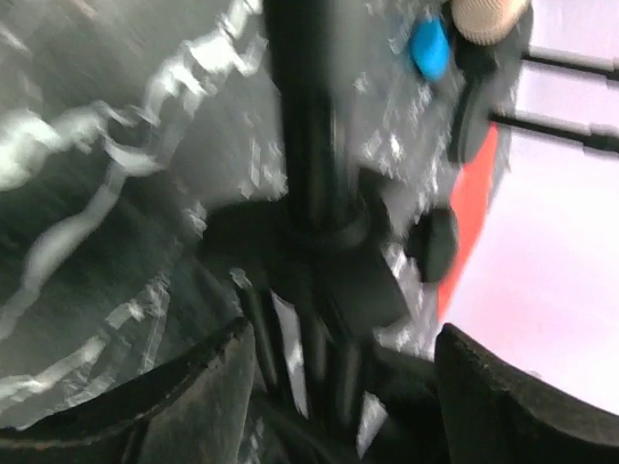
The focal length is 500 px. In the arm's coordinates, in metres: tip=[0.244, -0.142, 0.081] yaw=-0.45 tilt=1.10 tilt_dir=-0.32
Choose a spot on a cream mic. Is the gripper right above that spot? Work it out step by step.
Cream mic: at (478, 23)
Where the gripper would land: (166, 260)
Offset right in the image ≈ 0.263 m
Offset up in the image ≈ 0.013 m
Image right, in the arm's axes = (cos(yaw), sin(yaw)) = (cos(-0.45), sin(-0.45)) = (0.900, -0.435)
Image up, in the arm's axes = (-sin(yaw), cos(yaw)) = (0.435, 0.900)
Move = offset right × image right + offset up × image up = 0.263 × (0.900, -0.435) + 0.013 × (0.435, 0.900) = (0.242, -0.103) m
Target = tip + move = (0.244, -0.142) + (0.242, -0.103) = (0.486, -0.245) m
Length of the move = √(0.242² + (-0.103)²) = 0.263 m
Lined up (within 0.02 m)? 0.263 ≥ 0.02, so no
